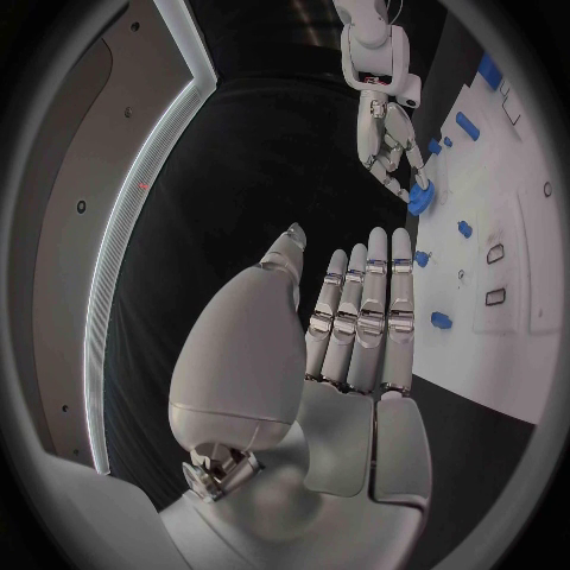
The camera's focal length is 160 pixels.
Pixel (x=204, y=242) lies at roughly 708 millimeters from the camera.
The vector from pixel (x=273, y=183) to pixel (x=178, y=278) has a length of 598 millimeters.
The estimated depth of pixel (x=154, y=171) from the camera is 879 millimeters.
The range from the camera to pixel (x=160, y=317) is 689 millimeters.
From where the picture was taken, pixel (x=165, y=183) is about 853 millimeters away.
